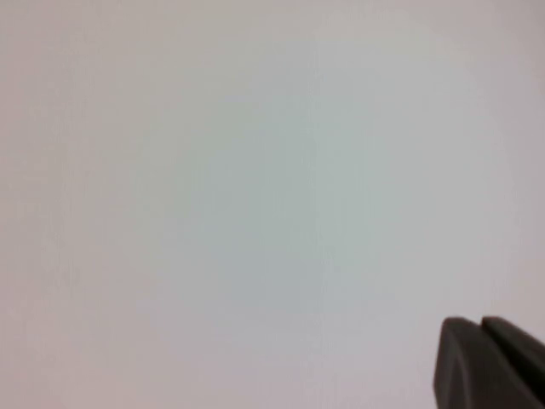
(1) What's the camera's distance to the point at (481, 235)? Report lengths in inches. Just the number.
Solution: 19.9
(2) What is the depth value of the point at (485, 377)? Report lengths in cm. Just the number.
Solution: 9.0
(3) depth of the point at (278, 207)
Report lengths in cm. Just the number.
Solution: 49.9
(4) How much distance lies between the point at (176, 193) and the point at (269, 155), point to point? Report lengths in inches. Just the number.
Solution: 3.8
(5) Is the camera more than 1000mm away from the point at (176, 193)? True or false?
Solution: False
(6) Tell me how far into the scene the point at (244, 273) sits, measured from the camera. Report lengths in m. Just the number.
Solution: 0.514
